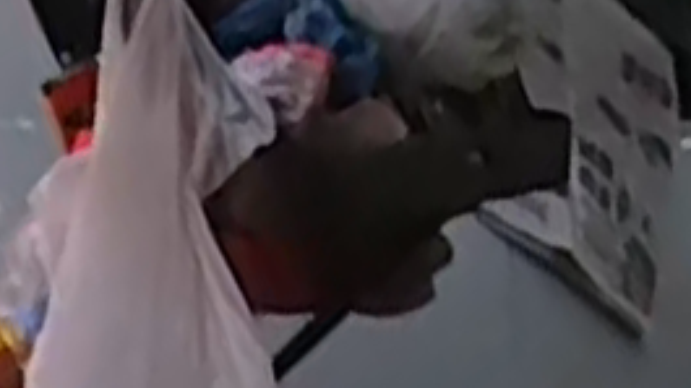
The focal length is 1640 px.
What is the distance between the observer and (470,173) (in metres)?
1.041

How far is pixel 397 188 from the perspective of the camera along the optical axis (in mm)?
1016

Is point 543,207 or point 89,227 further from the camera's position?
point 543,207

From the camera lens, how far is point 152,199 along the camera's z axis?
37.13 inches

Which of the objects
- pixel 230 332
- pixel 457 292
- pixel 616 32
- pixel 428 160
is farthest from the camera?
pixel 616 32

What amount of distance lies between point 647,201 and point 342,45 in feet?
5.967

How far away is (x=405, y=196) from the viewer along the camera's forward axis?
3.366 feet

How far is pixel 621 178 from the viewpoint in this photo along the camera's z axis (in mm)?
2723

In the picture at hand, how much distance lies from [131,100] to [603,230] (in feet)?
5.798

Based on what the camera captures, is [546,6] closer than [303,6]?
No

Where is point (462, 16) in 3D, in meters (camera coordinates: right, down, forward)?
(0.076, -0.114, 1.063)

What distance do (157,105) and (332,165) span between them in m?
0.112

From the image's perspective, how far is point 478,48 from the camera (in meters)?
1.071

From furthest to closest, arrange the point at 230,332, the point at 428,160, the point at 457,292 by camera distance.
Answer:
the point at 457,292
the point at 428,160
the point at 230,332

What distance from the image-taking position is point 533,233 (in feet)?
8.045

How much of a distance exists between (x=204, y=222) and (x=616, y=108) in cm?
189.8

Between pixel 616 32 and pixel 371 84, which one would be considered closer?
pixel 371 84

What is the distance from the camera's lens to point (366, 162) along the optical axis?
3.243ft

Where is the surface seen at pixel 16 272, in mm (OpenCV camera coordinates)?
(-205, 50, 1064)

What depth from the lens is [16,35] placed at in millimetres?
1765

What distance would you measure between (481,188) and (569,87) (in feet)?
5.261

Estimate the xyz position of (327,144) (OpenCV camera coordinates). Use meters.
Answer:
(-0.010, -0.029, 0.983)

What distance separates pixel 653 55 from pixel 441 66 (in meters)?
1.857
